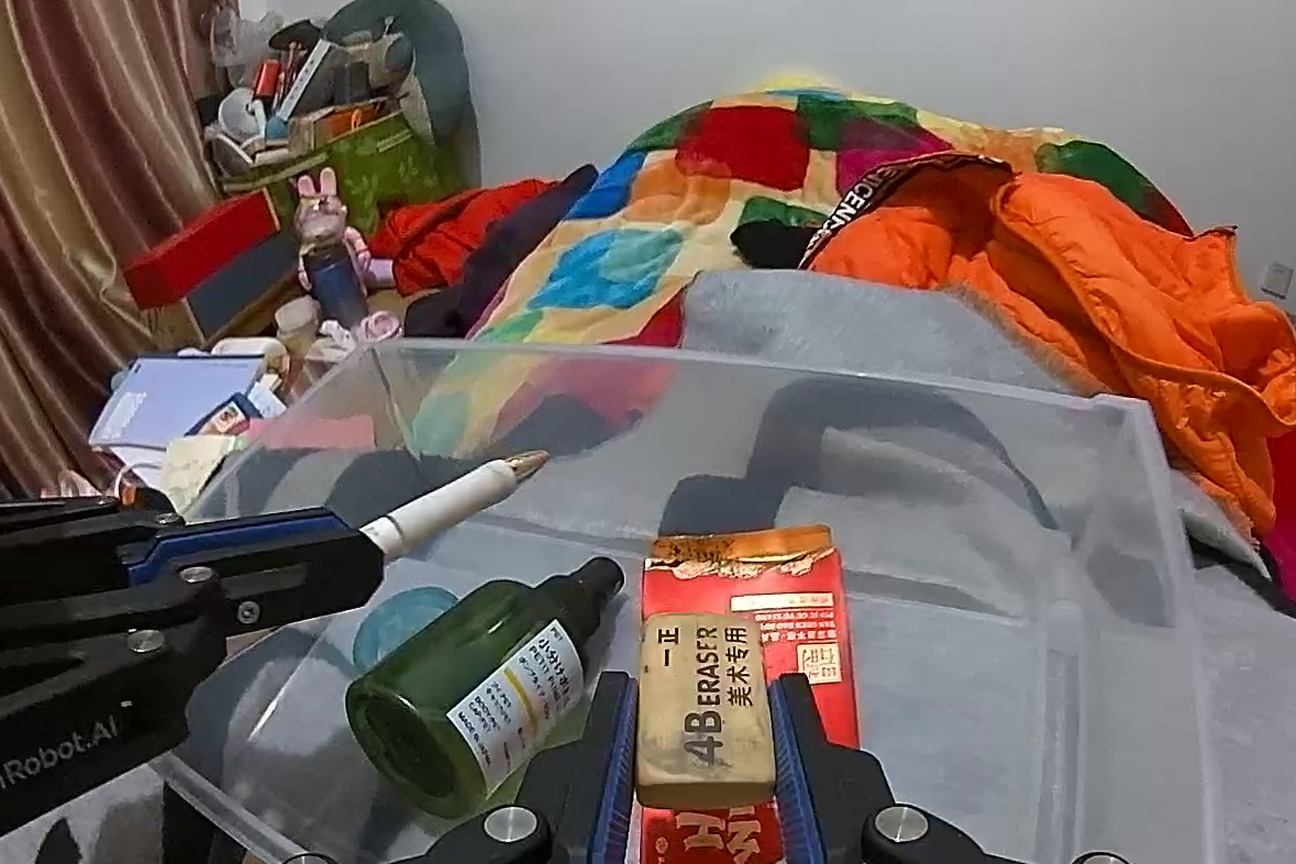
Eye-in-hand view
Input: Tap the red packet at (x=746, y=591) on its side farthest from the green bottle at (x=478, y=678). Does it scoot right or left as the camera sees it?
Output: left
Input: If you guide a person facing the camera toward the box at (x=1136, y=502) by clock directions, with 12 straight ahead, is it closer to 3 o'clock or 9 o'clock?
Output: 9 o'clock
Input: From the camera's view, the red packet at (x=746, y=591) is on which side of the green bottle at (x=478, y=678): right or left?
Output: right
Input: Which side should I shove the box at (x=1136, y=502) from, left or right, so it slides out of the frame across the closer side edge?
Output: left
